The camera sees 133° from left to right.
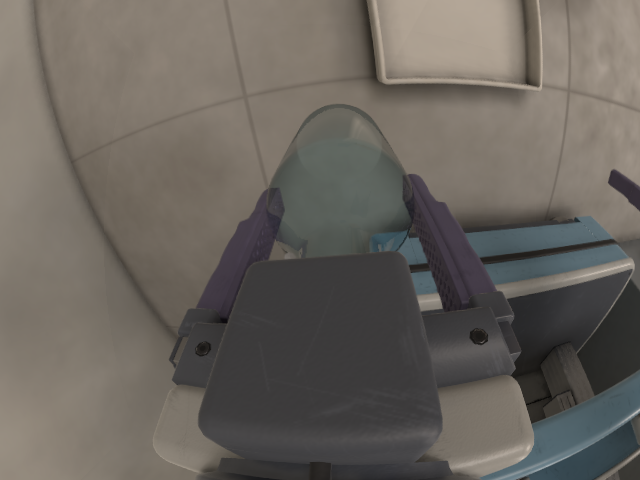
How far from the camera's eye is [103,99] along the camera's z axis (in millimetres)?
382

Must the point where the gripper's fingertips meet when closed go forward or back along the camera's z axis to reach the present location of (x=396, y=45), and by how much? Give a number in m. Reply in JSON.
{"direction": "forward", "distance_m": 0.161}

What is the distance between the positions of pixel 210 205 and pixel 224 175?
7.7 cm

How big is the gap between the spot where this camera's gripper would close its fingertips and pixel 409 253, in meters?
0.296

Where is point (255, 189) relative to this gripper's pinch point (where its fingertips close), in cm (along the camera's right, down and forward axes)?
(-13.3, -6.5, 32.9)

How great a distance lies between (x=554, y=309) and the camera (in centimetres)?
33.5

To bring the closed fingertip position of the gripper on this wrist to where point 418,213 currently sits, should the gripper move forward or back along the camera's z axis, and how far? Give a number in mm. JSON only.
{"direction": "back", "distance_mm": 43}

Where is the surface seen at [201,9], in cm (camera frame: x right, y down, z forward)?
(-19.0, -36.9, 30.1)

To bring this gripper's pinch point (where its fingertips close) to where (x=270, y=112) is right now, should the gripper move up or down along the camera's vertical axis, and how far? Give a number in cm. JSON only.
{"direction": "up", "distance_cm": 17.8}

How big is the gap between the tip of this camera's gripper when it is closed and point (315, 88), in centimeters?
30.1

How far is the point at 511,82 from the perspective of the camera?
0.324 meters

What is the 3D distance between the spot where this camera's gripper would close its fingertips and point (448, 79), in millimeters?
306

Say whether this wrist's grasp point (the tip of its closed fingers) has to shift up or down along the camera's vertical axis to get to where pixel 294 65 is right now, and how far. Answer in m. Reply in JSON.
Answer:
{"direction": "up", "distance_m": 0.239}

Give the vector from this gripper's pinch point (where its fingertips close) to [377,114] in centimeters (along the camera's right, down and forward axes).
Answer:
(7.8, -17.1, 23.6)

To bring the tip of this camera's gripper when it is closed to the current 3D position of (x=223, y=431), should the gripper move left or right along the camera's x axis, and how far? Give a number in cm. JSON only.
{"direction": "left", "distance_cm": 2.5}

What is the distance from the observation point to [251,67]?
1.199 ft

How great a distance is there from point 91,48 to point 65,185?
0.325m

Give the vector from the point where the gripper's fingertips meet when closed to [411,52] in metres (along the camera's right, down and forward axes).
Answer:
(0.124, -0.252, 0.165)

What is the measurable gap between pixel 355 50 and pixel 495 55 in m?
0.232

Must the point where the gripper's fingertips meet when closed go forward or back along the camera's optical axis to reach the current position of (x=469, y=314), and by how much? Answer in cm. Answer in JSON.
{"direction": "back", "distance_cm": 10.7}
